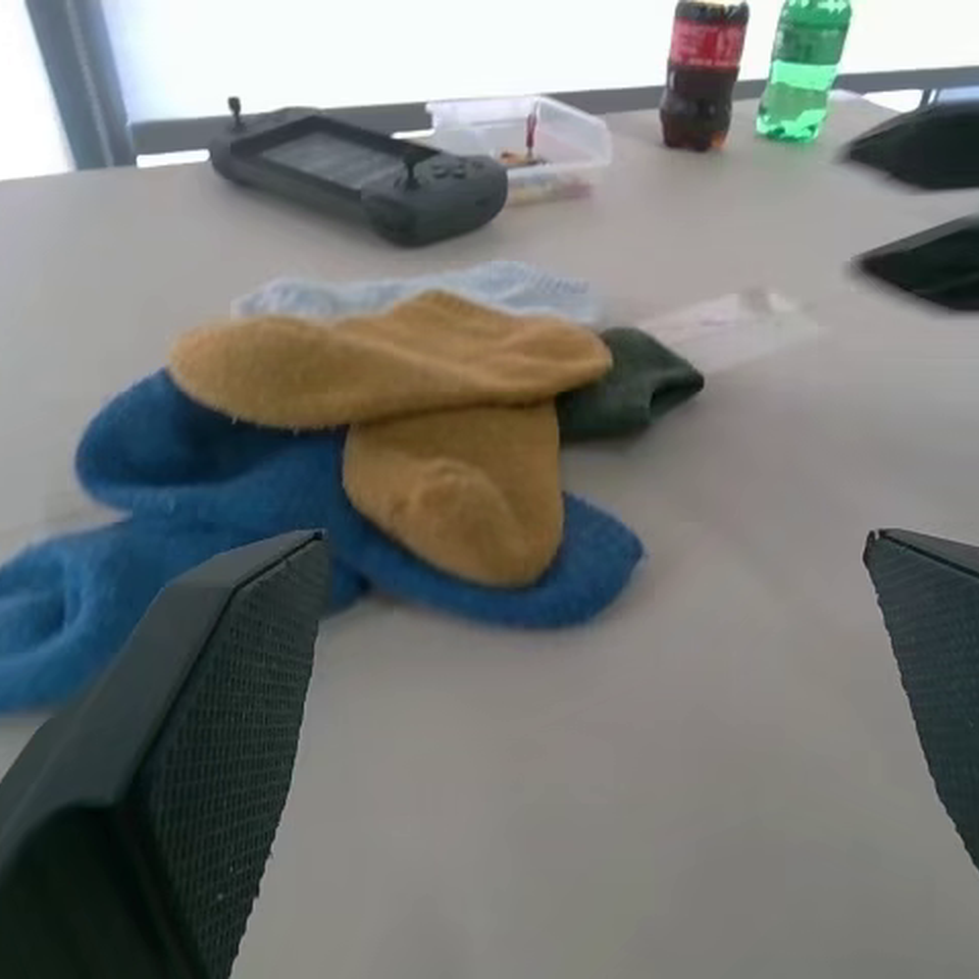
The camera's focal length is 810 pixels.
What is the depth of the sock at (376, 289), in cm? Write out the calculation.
Real size ≈ 16.0 cm
Edge pixels: (260, 288), (590, 293)
Apparent size = sqrt((590 - 260)^2 + (293 - 288)^2) = 330 px
Depth = focal length * real size / apparent size = 810 * 16.0 / 330 = 39.3 cm
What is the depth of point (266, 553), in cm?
9.2
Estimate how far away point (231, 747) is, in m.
0.072
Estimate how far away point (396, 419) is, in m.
0.262
